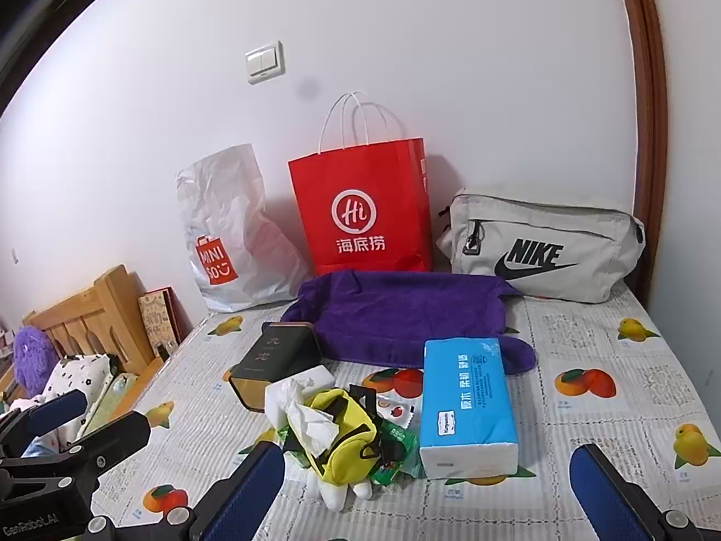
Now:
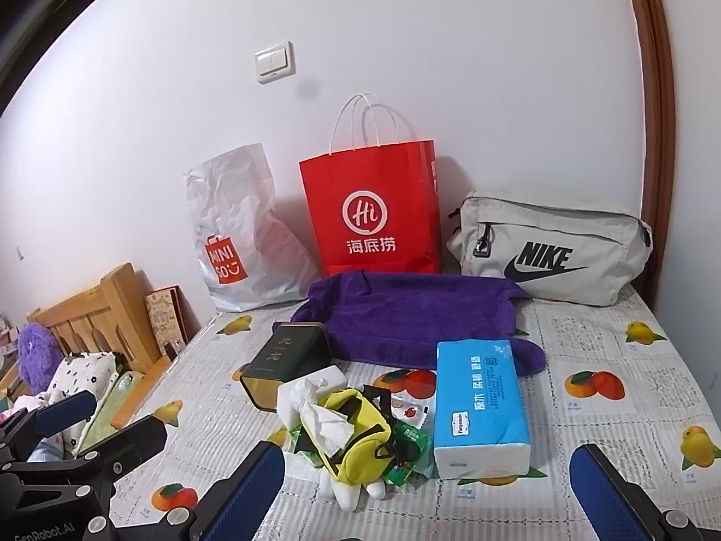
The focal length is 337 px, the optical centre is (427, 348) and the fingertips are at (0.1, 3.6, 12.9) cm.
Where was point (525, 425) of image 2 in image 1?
[513, 424]
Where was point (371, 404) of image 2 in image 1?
[357, 404]
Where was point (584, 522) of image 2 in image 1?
[575, 523]
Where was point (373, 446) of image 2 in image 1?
[358, 446]
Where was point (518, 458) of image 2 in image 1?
[506, 457]
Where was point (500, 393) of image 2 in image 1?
[487, 391]
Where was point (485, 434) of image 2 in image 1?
[472, 433]
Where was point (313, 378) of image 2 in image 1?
[300, 378]
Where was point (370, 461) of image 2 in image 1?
[356, 461]
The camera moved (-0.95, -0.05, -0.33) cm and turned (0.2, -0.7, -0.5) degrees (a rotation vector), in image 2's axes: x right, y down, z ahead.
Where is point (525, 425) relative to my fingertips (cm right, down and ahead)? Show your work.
In image 1: (513, 424)
Lens distortion: small
Corrected for the turn = (513, 424) rotated by (-0.2, 0.7, 0.5) degrees = (517, 426)
Parallax in x = 517 - 525 = -8 px, too small to triangulate
Estimated depth: about 29.3 cm
Right of the camera: about 9.0 cm
Down from the camera: about 7.0 cm
From the fingertips = (right, down, depth) - fingertips = (9.0, 7.0, 29.3) - (0.1, 3.6, 12.9) = (8.9, 3.4, 16.4) cm
Would the fingertips close on that exact spot? no
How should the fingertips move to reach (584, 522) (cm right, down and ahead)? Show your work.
In image 1: (575, 523)
Lens distortion: too large to triangulate
Estimated depth: about 25.6 cm
Right of the camera: about 14.5 cm
Down from the camera: about 16.0 cm
From the fingertips = (right, down, depth) - fingertips = (14.5, 16.0, 25.6) - (0.1, 3.6, 12.9) = (14.4, 12.4, 12.7) cm
Would the fingertips close on that exact spot? no
